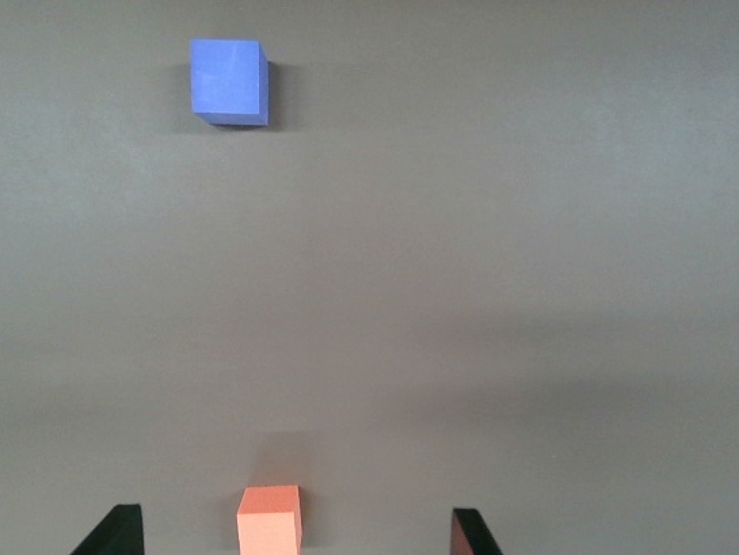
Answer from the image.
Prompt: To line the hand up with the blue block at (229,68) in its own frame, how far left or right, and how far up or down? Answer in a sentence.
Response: The alignment correction needed for the blue block at (229,68) in the gripper's frame is 3.1 inches to the left and 9.8 inches up.

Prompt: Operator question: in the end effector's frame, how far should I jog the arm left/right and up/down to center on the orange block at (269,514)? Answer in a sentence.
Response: The alignment correction needed for the orange block at (269,514) in the gripper's frame is 2.2 inches to the left and 7.0 inches down.

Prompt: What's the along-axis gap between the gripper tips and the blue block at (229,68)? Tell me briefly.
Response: Approx. 12.4 inches.

